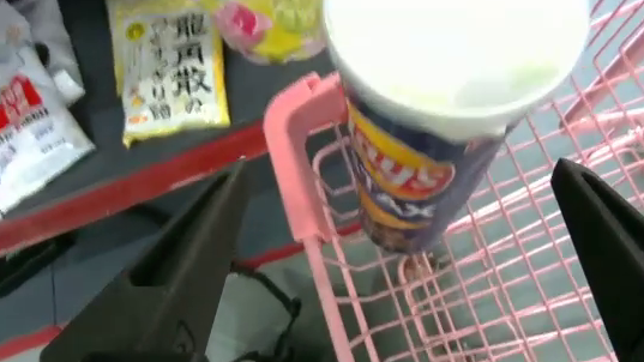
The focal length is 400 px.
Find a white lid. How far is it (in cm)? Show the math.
Position in the image: (457, 42)
Edge pixels: (332, 55), (578, 55)
Apparent size = 578 - 332 = 246 px
True size ~ 5.9 cm
Depth = focal length * true size / apparent size = 400 * 5.9 / 246 = 9.6 cm
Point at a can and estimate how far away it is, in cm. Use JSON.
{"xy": [438, 103], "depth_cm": 9.3}
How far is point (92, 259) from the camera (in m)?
0.91
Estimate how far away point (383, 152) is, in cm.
12.6
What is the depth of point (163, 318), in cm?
7.4
